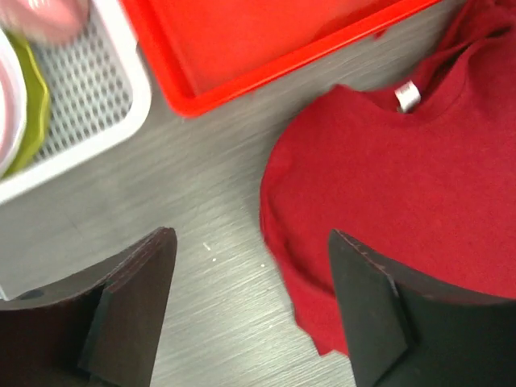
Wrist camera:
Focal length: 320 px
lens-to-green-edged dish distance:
31.3 centimeters
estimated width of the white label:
2.3 centimeters
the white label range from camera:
30.9 centimeters
